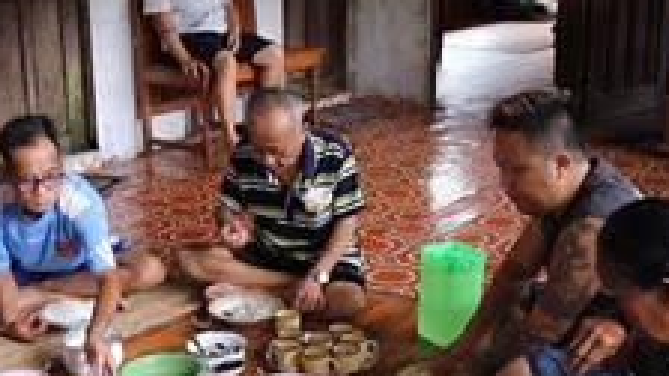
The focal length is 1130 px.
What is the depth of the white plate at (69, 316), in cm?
324.8
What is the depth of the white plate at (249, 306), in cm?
330.7
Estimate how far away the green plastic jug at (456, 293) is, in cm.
310.4
